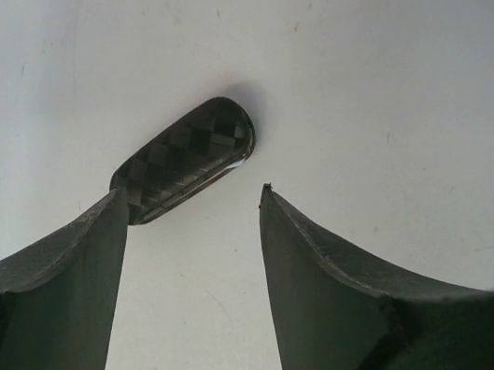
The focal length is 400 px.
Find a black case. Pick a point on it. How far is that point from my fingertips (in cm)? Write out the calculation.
Where the fingertips would meet: at (192, 199), depth ≈ 14.9 cm
Black case: at (203, 146), depth ≈ 34.2 cm
Forward = object depth − fingertip depth = 34.2 − 14.9 = 19.3 cm
Right of the fingertips ≈ 0.7 cm
Down from the fingertips ≈ -2.3 cm
Distance = √(forward² + right² + down²) = √(19.3² + 0.7² + (-2.3)²) = 19.4 cm
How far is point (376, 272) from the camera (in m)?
0.076
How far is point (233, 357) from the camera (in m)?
0.328
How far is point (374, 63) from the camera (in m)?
0.307
